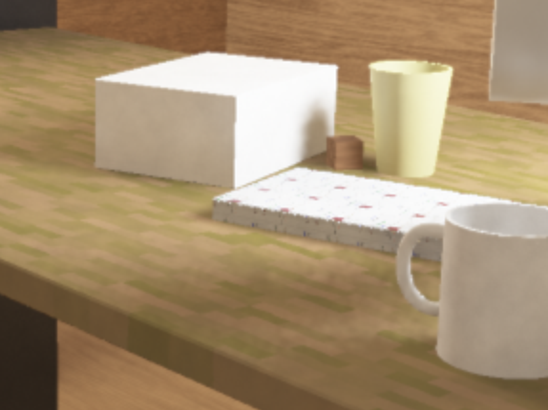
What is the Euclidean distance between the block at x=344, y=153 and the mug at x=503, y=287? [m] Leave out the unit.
0.60
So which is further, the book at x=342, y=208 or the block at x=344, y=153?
block
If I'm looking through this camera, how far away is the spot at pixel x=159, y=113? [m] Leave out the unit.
1.43
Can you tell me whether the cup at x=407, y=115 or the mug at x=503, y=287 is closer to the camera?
mug
